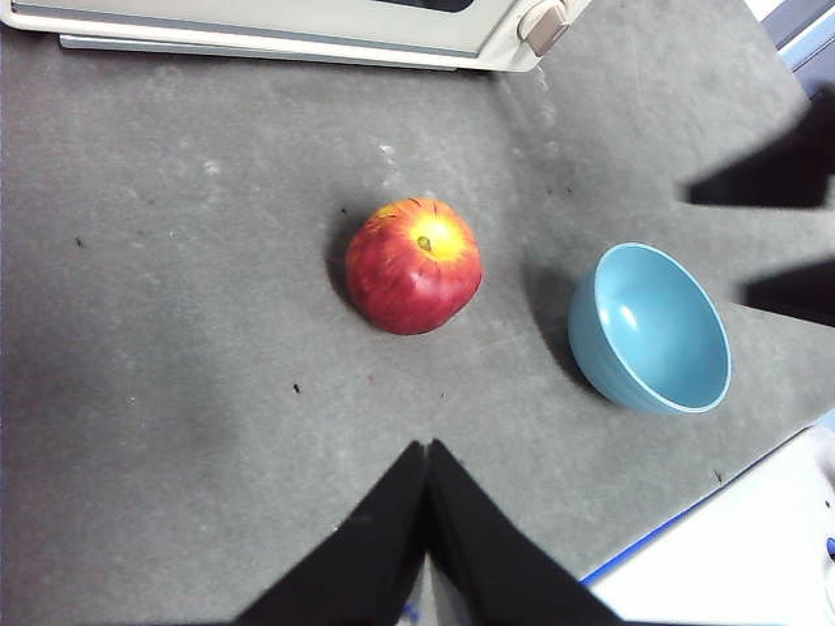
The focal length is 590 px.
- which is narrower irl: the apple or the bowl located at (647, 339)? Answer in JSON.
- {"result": "apple"}
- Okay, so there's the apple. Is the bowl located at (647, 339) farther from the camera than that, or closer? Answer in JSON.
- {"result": "farther"}
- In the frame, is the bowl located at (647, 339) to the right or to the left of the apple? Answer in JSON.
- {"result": "right"}
